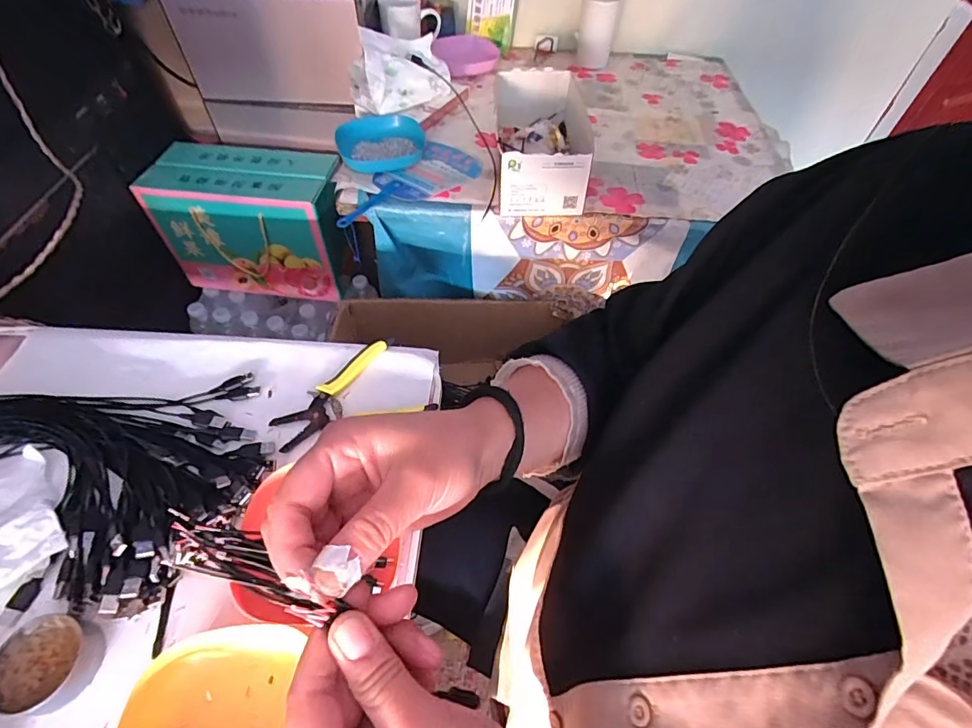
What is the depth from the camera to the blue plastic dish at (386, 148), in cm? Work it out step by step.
Edges: (337, 149), (426, 138)
Real span across the view ~ 14.5 cm
Apparent span = sqrt((426 - 337)**2 + (149 - 138)**2) = 90 px
Focal length ~ 470 px
Distance from the camera = focal length * real span / apparent span = 470 * 14.5 / 90 = 75.7 cm
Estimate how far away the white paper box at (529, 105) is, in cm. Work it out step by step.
Edges: (542, 69), (548, 216)
Real span across the view ~ 22.7 cm
Apparent span = sqrt((548 - 542)**2 + (216 - 69)**2) = 147 px
Distance from the camera = focal length * real span / apparent span = 470 * 22.7 / 147 = 72.6 cm
